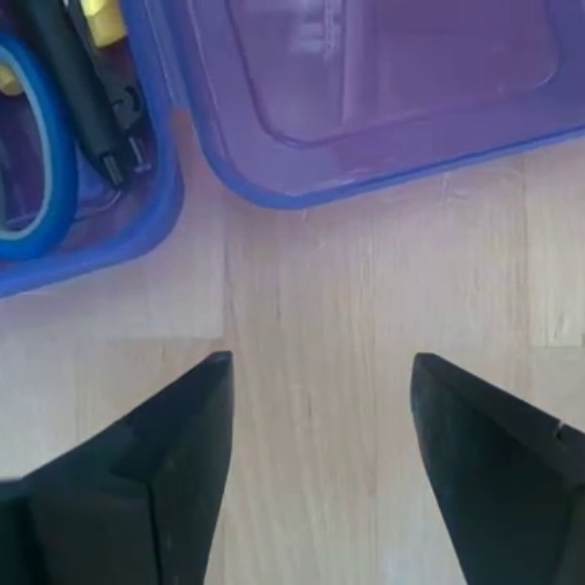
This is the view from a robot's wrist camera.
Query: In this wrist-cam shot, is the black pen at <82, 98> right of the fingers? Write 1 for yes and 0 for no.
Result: 0
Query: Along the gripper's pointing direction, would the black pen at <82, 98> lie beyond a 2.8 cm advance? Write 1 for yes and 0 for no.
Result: 1
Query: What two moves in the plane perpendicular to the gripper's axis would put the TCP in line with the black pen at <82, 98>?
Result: left by 6.6 cm, up by 5.5 cm
